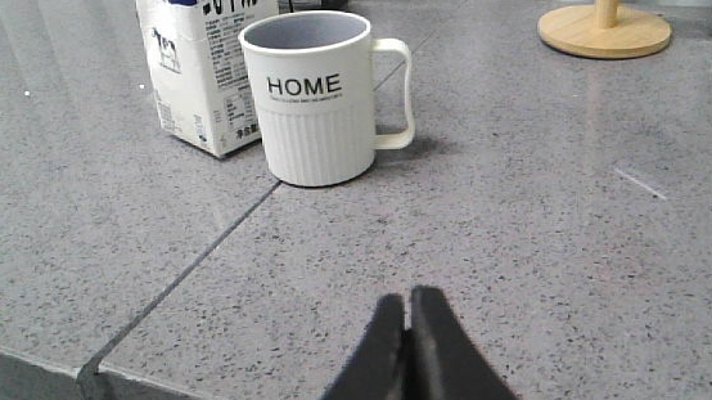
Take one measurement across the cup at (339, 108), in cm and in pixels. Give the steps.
Actual size ≈ 11.5 cm
Edges: (316, 10), (355, 177)
Size in the image = √((355 − 316)² + (177 − 10)²) = 171 px
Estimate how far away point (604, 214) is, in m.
0.378
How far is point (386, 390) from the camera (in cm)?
8.0
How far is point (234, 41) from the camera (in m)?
0.424
